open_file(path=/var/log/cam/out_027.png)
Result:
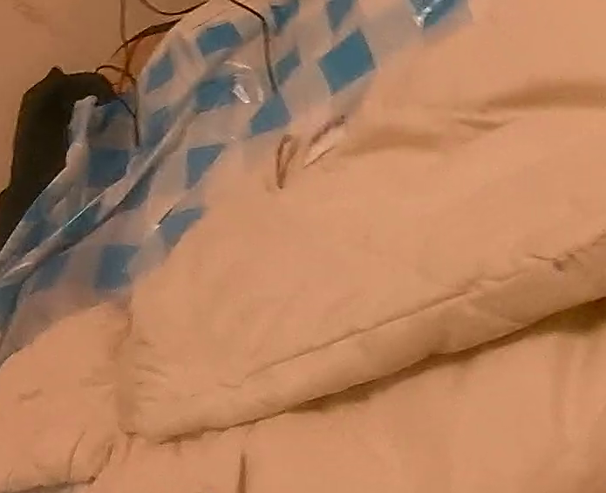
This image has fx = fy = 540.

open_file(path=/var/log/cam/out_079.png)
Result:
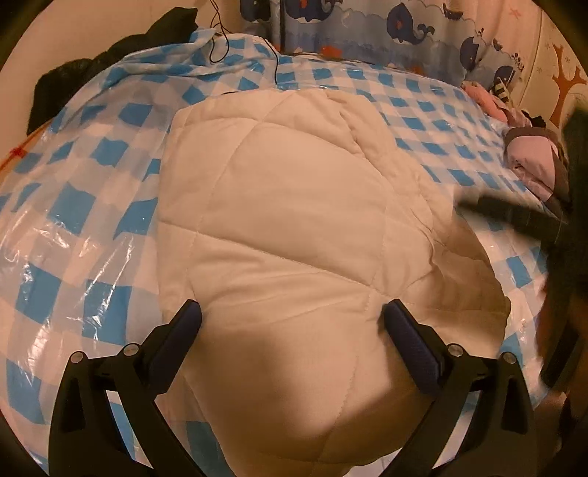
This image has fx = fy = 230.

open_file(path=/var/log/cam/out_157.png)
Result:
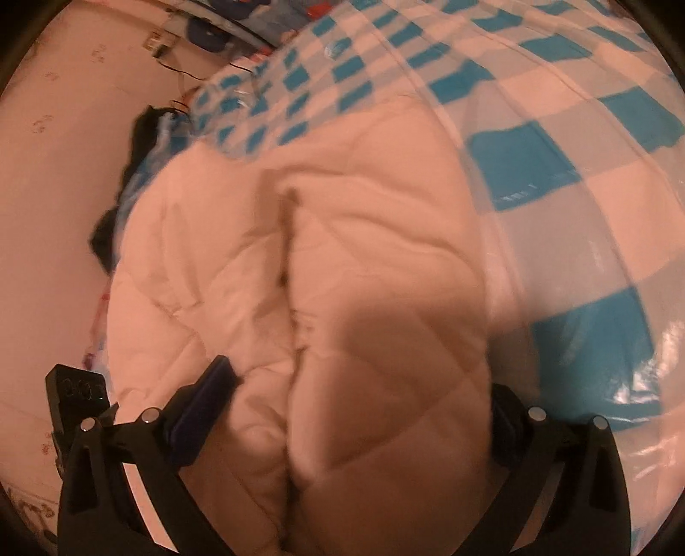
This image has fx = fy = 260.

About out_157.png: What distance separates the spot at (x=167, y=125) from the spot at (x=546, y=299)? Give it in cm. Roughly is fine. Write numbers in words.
seventy-nine centimetres
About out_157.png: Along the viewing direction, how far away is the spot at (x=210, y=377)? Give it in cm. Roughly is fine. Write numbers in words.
nine centimetres
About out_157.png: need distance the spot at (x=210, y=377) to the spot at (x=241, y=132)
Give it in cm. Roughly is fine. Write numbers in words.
fifty-eight centimetres
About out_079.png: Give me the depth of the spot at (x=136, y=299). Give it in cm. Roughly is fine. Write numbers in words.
seventeen centimetres
